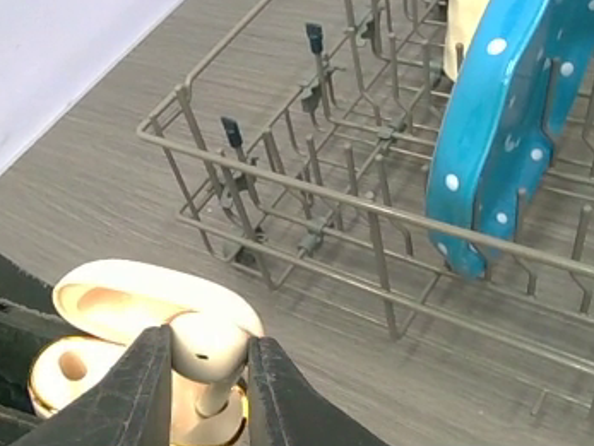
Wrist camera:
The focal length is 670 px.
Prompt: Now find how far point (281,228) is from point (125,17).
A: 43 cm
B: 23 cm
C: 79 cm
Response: A

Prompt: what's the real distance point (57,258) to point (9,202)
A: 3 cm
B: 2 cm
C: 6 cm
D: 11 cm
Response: D

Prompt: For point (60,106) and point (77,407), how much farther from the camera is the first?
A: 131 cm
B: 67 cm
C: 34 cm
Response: B

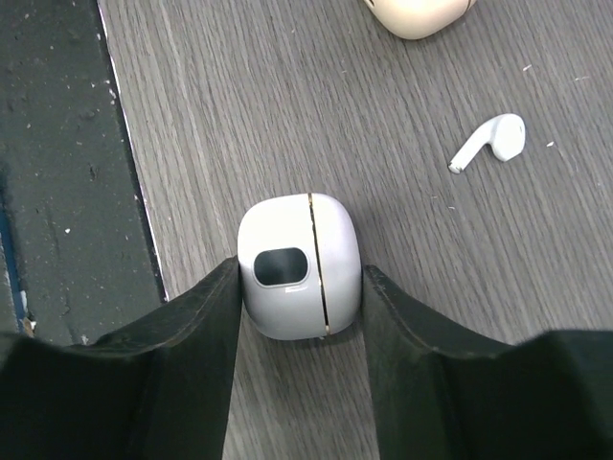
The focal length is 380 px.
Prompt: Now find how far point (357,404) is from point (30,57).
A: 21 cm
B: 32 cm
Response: A

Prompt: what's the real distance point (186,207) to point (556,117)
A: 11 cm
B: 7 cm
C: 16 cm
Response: C

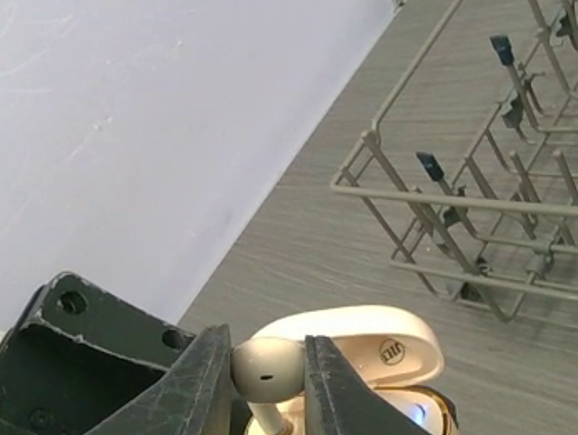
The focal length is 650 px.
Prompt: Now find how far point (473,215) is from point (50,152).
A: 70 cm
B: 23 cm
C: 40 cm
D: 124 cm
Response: C

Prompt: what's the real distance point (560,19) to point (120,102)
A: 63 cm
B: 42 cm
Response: B

